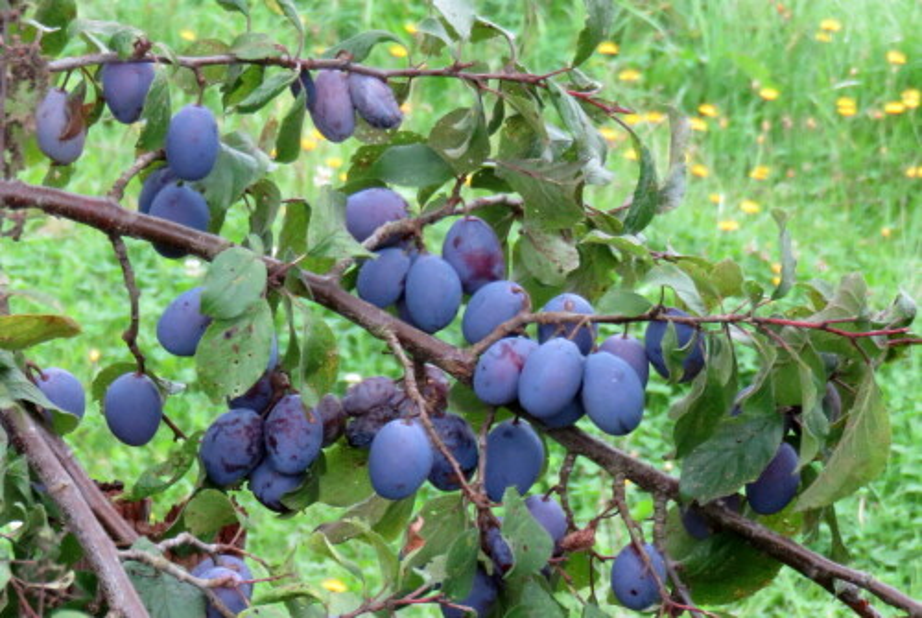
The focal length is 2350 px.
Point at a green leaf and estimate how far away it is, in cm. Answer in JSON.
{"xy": [854, 451], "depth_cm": 101.0}
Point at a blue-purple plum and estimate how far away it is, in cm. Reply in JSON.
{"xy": [513, 458], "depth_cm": 102.0}
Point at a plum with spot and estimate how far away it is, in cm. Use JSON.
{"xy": [550, 377], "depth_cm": 96.6}
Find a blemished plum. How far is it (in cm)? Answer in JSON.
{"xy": [399, 460], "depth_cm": 96.9}
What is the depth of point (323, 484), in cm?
107.6
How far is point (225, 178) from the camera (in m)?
1.09
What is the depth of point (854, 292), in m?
1.00
